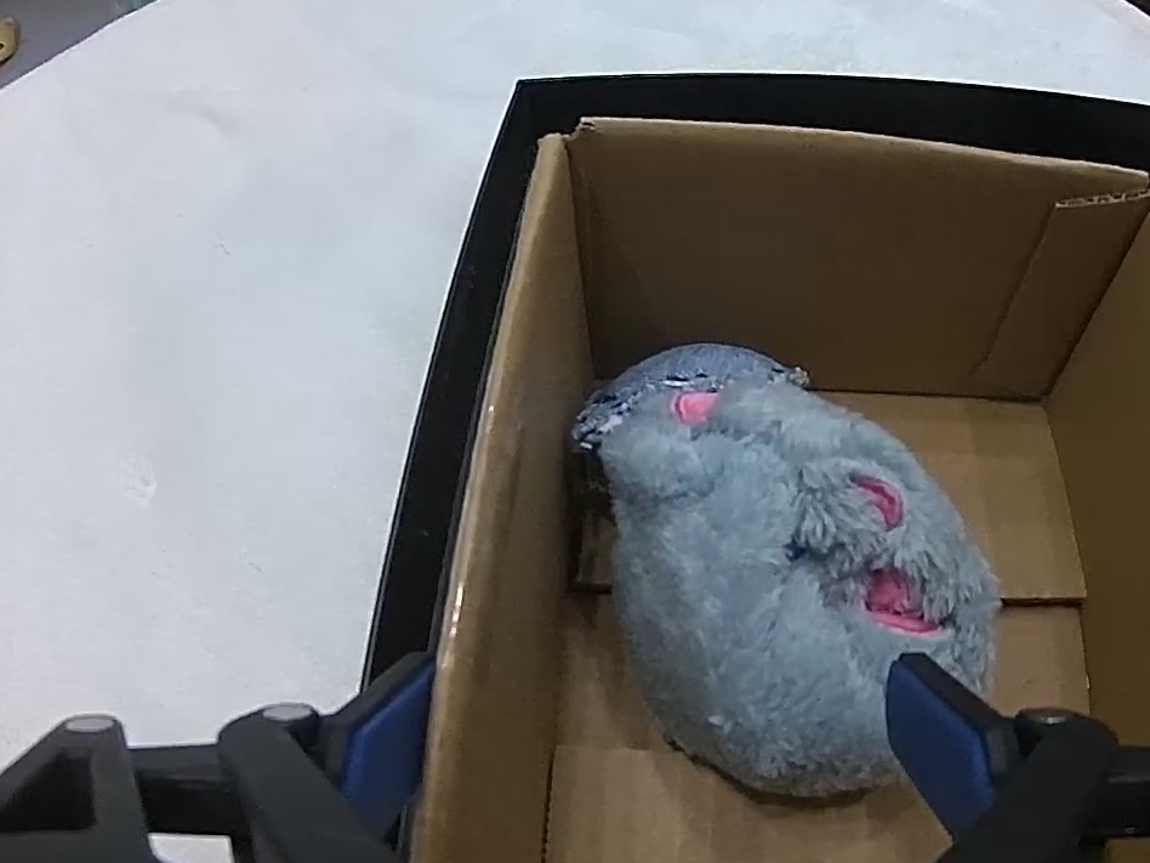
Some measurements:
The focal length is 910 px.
Operator: To grasp the grey plush toy at pixel (x=785, y=551), what opening width is needed? A rough figure will do. Reply in plain English.
Robot: The estimated width of the grey plush toy at pixel (x=785, y=551) is 3in.
Operator: In terms of depth, which comes first from the camera: the cardboard box at pixel (x=1020, y=314) or the grey plush toy at pixel (x=785, y=551)? Reply in plain English.
Robot: When the cardboard box at pixel (x=1020, y=314) and the grey plush toy at pixel (x=785, y=551) are compared by distance to the camera, the closer is the grey plush toy.
